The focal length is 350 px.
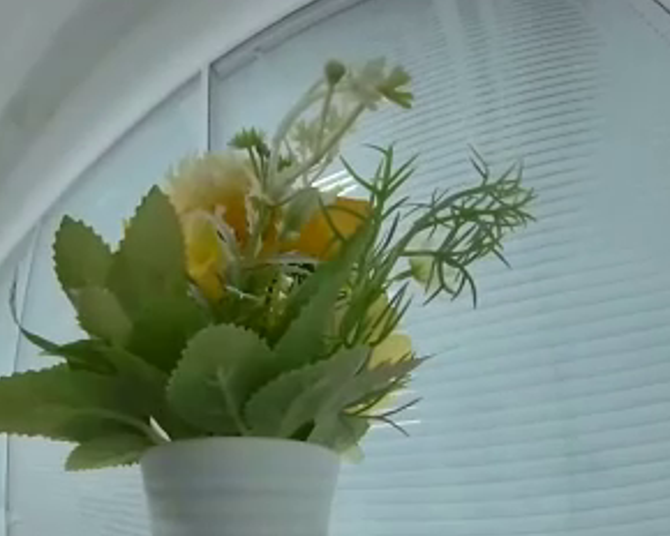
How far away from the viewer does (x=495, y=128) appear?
0.506 meters

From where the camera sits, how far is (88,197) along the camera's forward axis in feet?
3.229

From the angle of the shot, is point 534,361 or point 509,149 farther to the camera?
point 509,149

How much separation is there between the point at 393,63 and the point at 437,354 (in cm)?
51.2

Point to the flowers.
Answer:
[246,301]

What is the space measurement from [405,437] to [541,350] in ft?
0.605

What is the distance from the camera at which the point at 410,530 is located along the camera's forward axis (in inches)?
13.27

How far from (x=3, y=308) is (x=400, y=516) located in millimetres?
1662

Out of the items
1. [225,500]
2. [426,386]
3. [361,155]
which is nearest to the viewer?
[225,500]

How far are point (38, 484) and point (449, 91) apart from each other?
1288 millimetres

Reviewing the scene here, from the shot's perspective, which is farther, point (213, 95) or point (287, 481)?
point (213, 95)

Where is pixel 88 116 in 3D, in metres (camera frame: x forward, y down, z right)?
(1.294, -0.728, -0.999)

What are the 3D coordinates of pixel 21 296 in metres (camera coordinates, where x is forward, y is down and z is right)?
(0.978, 0.033, -1.140)

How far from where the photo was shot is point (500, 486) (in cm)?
32.9

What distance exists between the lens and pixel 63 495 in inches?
21.47

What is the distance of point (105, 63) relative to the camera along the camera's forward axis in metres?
1.448

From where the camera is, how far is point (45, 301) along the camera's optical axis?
871 mm

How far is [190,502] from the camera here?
0.221 ft
